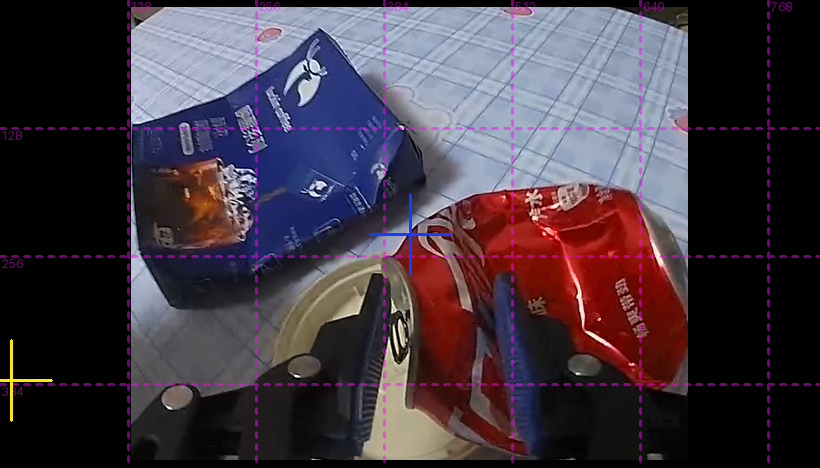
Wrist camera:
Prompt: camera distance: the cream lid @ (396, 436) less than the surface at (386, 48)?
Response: yes

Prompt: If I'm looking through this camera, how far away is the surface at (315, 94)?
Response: 22.6 centimetres

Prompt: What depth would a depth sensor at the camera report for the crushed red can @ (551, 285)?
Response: 12.9 centimetres

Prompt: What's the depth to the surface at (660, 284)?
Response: 11.7 centimetres

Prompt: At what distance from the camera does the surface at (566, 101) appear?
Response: 24.4 centimetres

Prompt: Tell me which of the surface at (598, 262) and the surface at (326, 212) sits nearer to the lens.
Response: the surface at (598, 262)

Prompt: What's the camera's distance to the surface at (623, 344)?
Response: 11.7 centimetres

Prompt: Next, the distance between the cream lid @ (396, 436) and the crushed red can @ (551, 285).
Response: 7.9 centimetres

